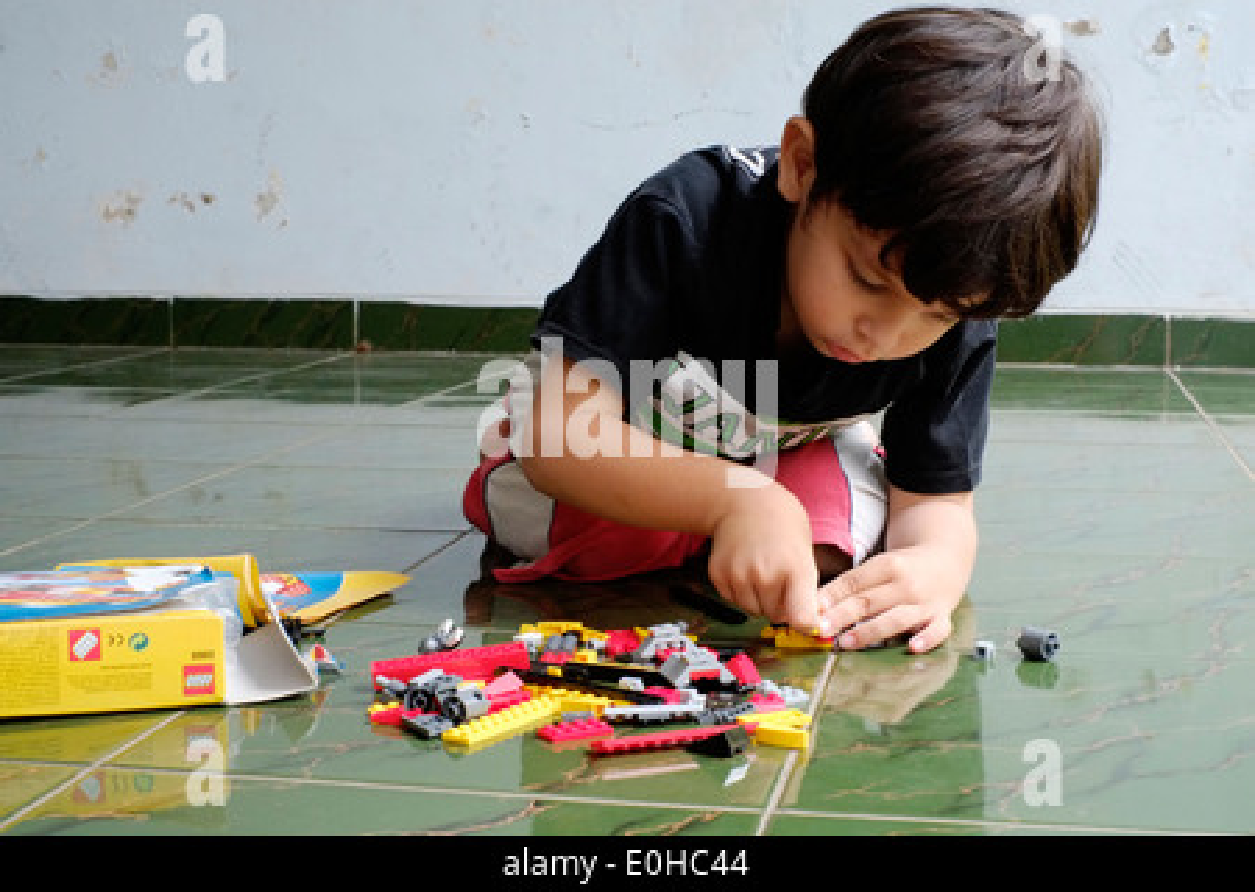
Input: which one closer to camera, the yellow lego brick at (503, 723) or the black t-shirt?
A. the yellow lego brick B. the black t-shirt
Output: A
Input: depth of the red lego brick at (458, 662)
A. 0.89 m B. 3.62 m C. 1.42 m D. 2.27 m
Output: C
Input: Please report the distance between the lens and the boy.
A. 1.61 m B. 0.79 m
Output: A
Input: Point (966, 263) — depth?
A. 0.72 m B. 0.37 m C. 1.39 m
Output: C
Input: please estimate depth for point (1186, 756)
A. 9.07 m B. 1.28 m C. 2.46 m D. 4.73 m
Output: B
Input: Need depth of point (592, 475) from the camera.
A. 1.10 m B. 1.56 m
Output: B
